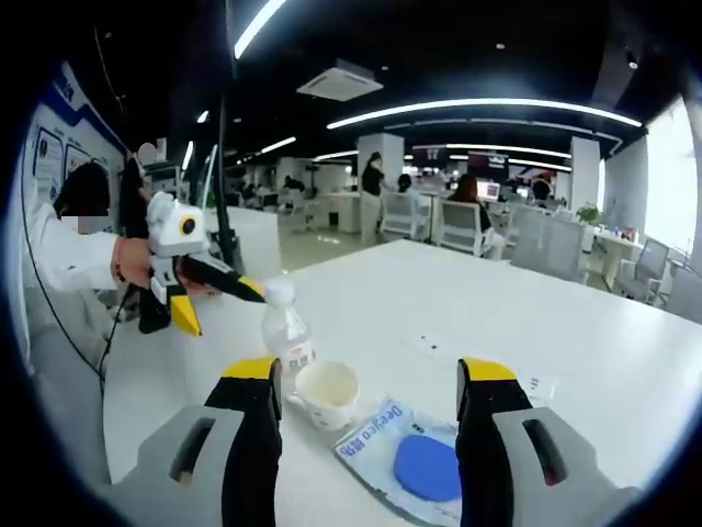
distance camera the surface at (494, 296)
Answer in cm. Maybe 54.8 centimeters.
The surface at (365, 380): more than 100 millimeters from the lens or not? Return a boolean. True
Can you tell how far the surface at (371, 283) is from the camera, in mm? Roughly 648 millimeters.
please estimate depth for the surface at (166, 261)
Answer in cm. Close to 20.8 centimeters.
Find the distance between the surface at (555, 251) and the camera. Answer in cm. Depth: 102.9 centimeters.
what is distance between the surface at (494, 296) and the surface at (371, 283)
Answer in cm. About 34.4 centimeters, straight-line.
